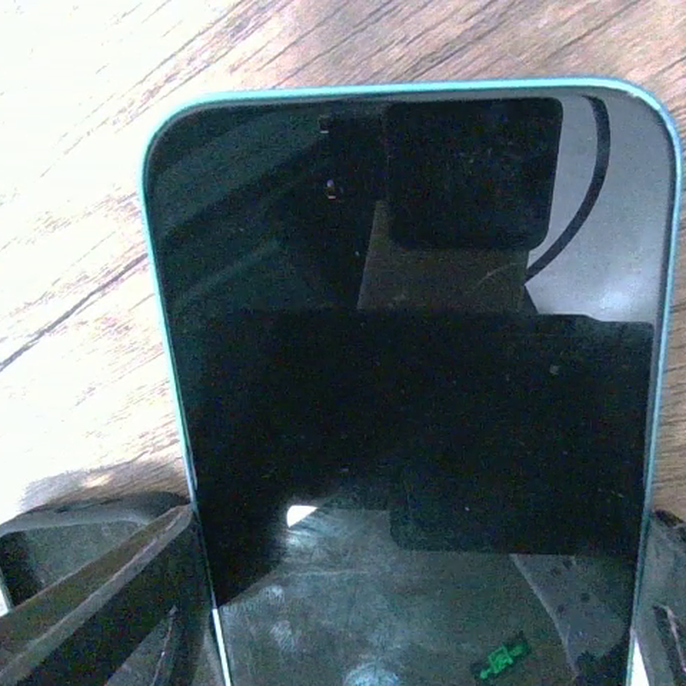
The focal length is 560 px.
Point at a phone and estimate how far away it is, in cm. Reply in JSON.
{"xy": [413, 277], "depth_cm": 7.3}
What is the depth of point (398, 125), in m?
0.067
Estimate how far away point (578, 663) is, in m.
0.092
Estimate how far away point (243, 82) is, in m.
0.105
